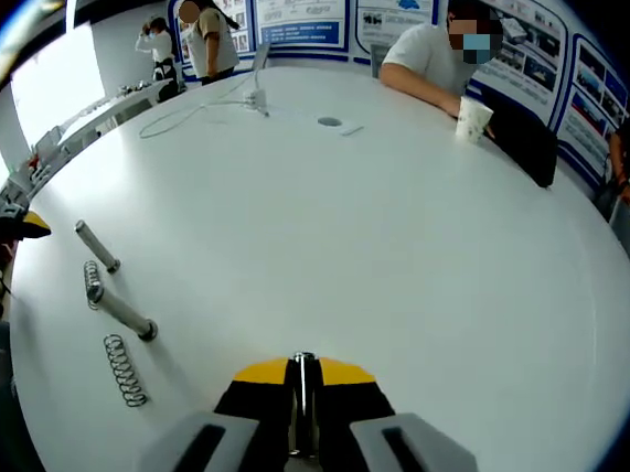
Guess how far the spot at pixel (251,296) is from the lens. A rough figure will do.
Approx. 15 cm.
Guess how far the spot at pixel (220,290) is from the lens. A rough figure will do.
Approx. 15 cm.
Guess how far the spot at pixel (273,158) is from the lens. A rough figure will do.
Approx. 26 cm.
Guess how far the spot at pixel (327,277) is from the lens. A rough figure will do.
Approx. 16 cm.
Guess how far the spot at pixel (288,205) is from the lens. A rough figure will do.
Approx. 20 cm.
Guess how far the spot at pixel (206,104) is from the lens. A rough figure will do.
Approx. 47 cm.
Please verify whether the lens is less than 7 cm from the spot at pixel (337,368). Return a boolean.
False
